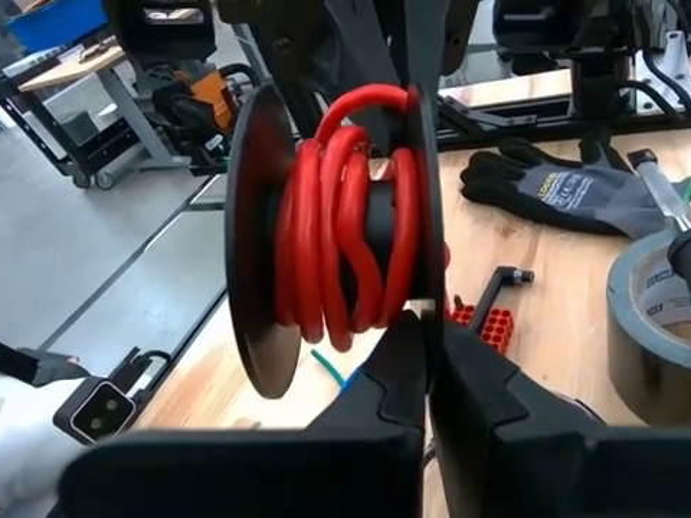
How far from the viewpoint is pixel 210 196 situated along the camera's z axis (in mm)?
2689

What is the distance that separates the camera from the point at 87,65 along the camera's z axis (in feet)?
8.704

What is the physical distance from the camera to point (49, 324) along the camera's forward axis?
225.7cm

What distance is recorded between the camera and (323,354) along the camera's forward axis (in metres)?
0.405

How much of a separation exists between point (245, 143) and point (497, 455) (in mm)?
75

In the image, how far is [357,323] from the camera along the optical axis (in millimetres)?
107

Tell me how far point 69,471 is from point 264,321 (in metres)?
0.069

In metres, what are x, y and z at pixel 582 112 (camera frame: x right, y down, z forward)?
(0.255, -0.157, 0.482)

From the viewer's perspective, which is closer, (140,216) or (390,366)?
(390,366)

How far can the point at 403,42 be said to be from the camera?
13.2cm

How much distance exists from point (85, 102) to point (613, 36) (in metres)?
4.153

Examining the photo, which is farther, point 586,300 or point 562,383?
point 586,300

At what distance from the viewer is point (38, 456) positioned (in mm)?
582

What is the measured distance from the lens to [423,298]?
96 millimetres

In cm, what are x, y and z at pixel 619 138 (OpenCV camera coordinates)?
(28.9, -12.6, 46.9)

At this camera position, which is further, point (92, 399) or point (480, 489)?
point (92, 399)

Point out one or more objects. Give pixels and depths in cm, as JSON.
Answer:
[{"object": "thin black flange", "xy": [429, 216], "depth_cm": 9.2}, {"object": "reel", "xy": [333, 216], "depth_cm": 10.3}, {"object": "grey tape roll", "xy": [639, 353], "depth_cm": 23.3}]

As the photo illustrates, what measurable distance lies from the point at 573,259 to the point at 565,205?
0.059 meters
